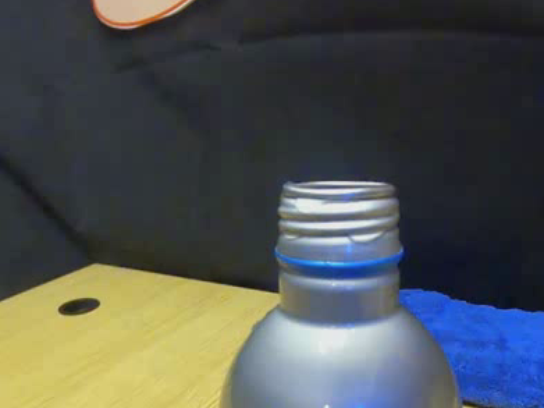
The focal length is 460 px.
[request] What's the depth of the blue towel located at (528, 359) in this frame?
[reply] roughly 23.7 cm
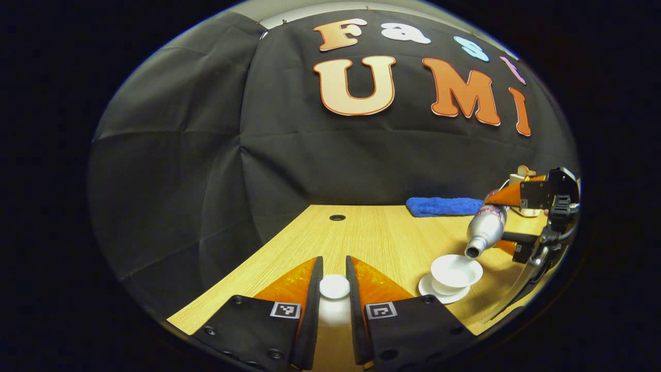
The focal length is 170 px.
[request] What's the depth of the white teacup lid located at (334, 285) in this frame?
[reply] roughly 9.6 cm
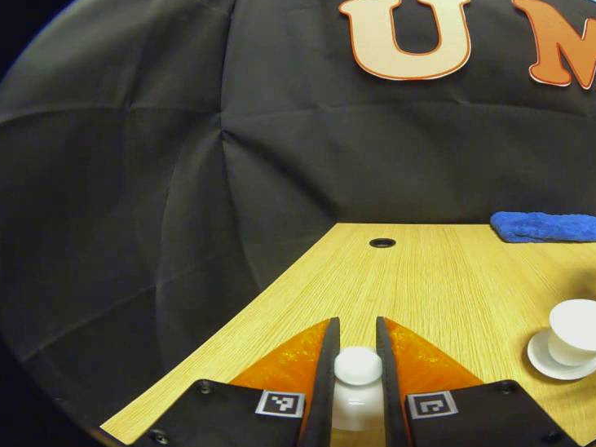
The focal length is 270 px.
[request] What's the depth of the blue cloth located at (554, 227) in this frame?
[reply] roughly 33.6 cm
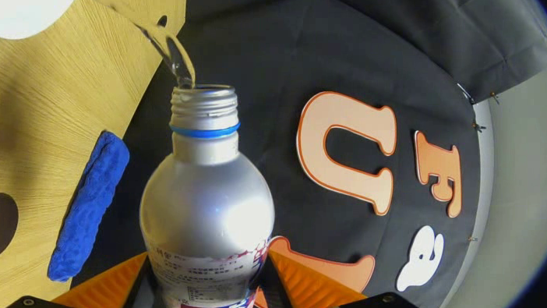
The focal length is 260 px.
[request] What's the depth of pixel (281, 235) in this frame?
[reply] roughly 44.6 cm
